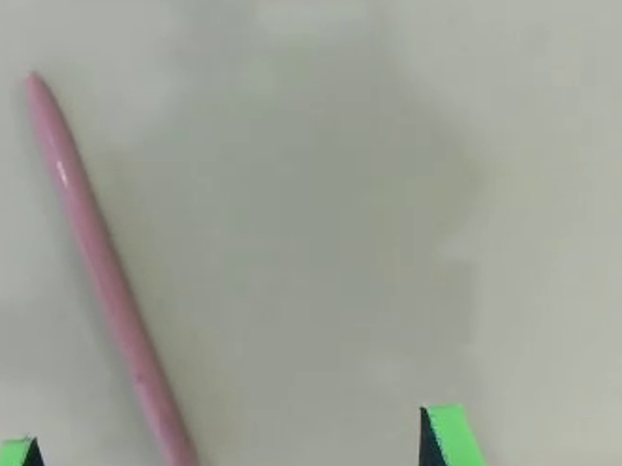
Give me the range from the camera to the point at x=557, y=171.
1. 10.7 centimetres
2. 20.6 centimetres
2.
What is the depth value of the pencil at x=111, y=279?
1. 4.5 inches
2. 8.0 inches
2.
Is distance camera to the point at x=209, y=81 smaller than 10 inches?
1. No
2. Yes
2.
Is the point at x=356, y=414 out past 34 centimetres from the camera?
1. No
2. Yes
1.
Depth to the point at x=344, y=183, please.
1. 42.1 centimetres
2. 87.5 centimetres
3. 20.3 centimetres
3.
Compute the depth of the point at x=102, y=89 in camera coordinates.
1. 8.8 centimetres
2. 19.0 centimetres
2.
